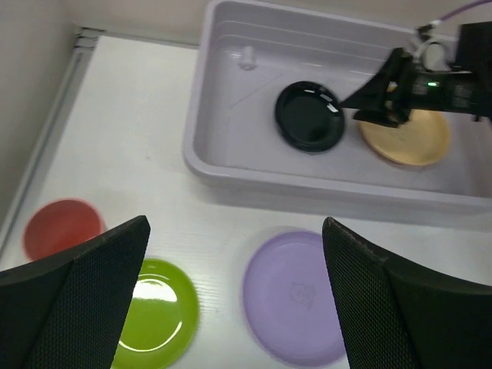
Question: From the wrist camera's view, if the gripper slides right, is it moving away from or toward the salmon-pink cup?
Answer: away from

Question: In photo terms, if a rope tied to the lime green plate located at <154, 315> is pulled leftwards, does the lime green plate located at <154, 315> move toward the centre or away from the centre?
Answer: away from the centre

Question: Should a person facing the camera turn left to look at the salmon-pink cup?
Answer: no

